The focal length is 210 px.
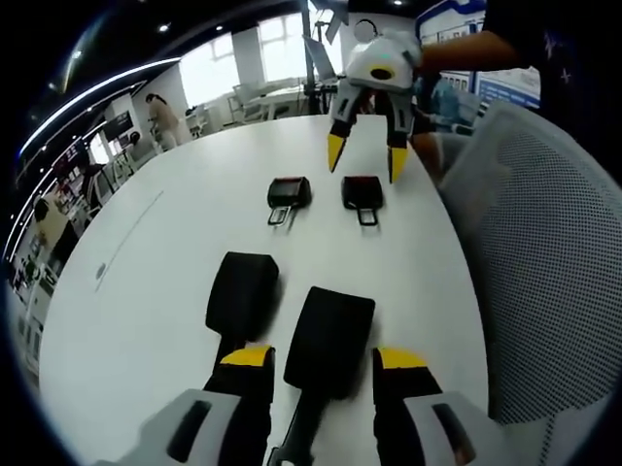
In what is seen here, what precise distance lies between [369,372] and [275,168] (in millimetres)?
340

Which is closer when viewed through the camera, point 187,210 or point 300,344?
point 300,344

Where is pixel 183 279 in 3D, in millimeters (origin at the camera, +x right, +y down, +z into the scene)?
(-162, 38, 205)

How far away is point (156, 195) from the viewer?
14.61 inches

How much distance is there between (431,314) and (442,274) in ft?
0.15

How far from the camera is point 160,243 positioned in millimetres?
253

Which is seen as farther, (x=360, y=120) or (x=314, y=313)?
(x=360, y=120)

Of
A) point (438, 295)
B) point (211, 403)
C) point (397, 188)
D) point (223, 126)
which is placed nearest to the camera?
point (211, 403)

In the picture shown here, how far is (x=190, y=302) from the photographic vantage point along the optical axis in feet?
0.60

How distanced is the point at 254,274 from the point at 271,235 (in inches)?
3.14

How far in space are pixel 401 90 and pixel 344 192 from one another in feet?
0.51

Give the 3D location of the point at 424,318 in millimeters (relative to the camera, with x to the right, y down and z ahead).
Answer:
(91, 62, 153)

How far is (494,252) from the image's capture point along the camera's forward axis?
0.542 feet

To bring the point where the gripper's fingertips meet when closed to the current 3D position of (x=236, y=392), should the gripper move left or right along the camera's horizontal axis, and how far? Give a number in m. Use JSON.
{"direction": "left", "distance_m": 0.036}

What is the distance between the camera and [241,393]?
6.1cm

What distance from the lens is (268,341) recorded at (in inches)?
6.13

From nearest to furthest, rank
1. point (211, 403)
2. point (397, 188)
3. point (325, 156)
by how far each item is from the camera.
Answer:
point (211, 403)
point (397, 188)
point (325, 156)

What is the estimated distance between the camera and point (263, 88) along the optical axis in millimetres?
2472

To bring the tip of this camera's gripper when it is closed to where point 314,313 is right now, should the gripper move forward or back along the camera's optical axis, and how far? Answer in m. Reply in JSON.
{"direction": "forward", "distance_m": 0.023}

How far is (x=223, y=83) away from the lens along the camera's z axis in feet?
9.76

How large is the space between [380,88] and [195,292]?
1.049 feet

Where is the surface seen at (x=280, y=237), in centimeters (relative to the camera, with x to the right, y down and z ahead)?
(-4.4, -1.2, 23.0)

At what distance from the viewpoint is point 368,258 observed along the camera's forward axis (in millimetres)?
200

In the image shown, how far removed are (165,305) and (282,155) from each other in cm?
33.7

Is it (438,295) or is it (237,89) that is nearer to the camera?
(438,295)

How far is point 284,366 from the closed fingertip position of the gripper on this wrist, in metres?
0.05

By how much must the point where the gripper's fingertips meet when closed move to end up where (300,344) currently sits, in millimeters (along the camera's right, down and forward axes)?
(-16, 6, 11)
